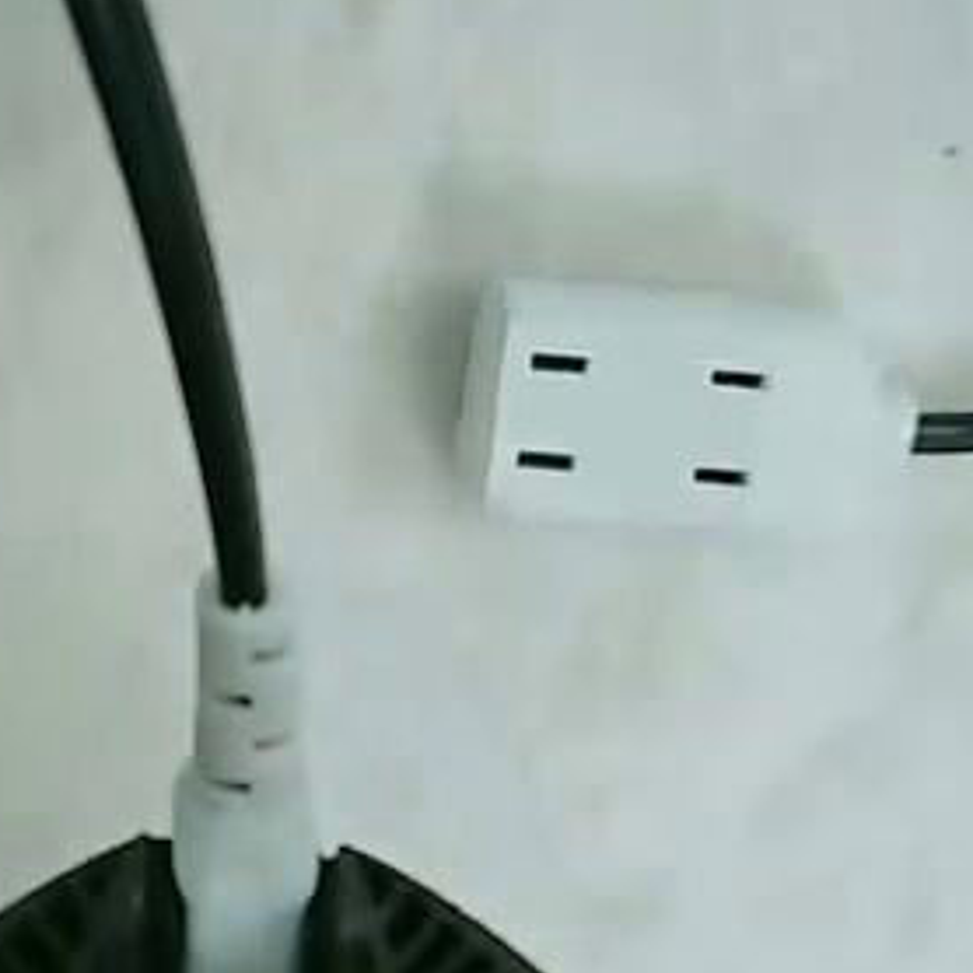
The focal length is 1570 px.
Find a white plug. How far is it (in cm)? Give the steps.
Pixel: (645, 404)
Edge pixels: (466, 392), (913, 427)
Size in pixels = √((913 − 466)² + (427 − 392)²) = 448 px
Real size ≈ 5.5 cm
Depth = focal length × real size / size in pixels = 1570 × 5.5 / 448 = 19.3 cm
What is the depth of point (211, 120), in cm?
19.4
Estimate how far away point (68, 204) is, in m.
0.198
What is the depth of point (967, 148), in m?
0.194
